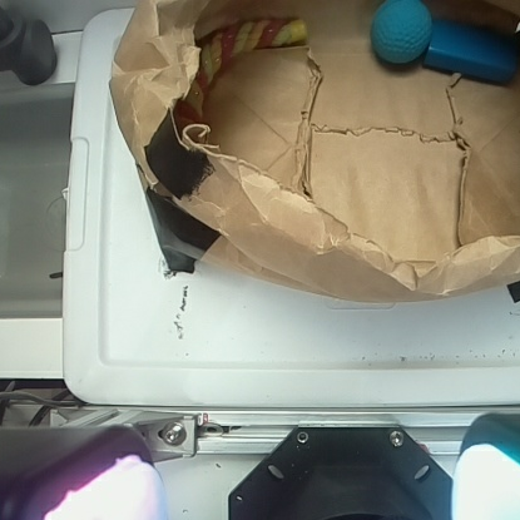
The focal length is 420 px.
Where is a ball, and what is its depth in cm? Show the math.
Location: (402, 21)
Edge pixels: (371, 31), (431, 31)
Size in pixels = 431 - 371 = 60 px
True size ≈ 3.9 cm
Depth = focal length * true size / size in pixels = 420 * 3.9 / 60 = 27.3 cm
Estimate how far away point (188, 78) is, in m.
0.186
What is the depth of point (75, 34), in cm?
30.4
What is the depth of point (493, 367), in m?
0.270
